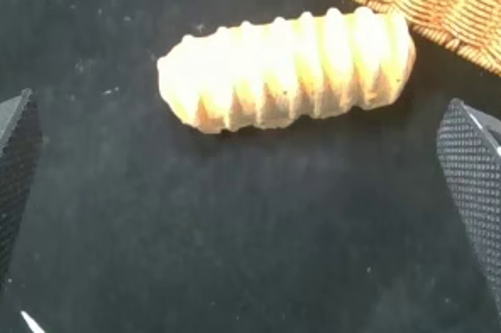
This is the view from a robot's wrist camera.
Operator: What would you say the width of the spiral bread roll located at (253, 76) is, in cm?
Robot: Approximately 5.8 centimetres
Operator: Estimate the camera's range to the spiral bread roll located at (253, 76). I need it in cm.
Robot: Approximately 30.2 centimetres
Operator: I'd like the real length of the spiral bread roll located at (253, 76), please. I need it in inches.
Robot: Approximately 5.5 inches
